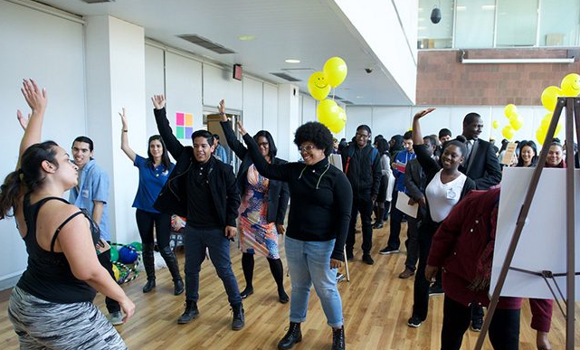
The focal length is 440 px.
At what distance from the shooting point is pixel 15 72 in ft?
15.1

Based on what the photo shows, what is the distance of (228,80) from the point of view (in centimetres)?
897

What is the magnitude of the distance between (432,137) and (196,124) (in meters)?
4.02

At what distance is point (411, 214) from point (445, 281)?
195cm

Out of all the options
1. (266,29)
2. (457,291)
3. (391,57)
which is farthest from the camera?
(391,57)

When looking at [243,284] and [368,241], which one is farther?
[368,241]

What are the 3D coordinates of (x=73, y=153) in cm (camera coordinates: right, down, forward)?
(-185, -18, 388)

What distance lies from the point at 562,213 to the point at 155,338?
3.01 metres

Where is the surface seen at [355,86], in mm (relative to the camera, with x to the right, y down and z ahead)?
(1657, -2240, 11321)

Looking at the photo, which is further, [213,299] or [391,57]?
[391,57]

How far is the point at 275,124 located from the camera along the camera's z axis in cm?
1152

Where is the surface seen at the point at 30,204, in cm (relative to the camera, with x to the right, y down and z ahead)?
(-110, 13, 193)

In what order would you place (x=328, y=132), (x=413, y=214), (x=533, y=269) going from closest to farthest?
(x=533, y=269) < (x=328, y=132) < (x=413, y=214)

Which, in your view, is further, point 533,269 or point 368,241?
point 368,241

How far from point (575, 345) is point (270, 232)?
2744 millimetres

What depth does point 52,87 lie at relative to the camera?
497cm

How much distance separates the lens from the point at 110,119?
5.30 metres

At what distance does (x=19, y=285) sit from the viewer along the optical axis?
1995mm

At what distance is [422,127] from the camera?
16362mm

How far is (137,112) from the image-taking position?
5.71 metres

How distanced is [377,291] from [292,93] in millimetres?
7951

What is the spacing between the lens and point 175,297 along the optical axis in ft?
14.7

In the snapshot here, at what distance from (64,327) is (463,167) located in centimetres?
348
